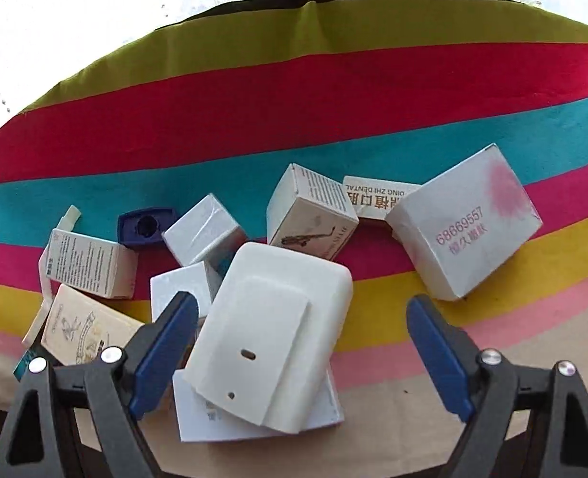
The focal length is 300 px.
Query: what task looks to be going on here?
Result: The gripper seems to be about to pick an item from a cluttered pile of small boxes.
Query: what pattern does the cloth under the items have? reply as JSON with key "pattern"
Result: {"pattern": "stripes"}
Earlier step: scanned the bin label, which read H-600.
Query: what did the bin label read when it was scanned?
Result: It read H-600
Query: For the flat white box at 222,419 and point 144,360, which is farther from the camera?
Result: the flat white box at 222,419
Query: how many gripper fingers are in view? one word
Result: Two
